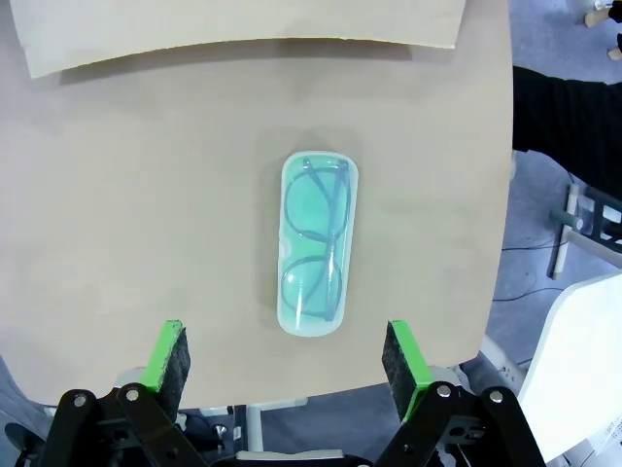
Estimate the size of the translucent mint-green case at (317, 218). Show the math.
Actual size ≈ 16.0 cm
Edge pixels: (311, 336), (321, 151)
Size in the image = sqrt((321 - 311)^2 + (336 - 151)^2) = 185 px
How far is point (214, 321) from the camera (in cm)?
32.2
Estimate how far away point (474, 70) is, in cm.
28.0
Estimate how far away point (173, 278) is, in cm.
30.0
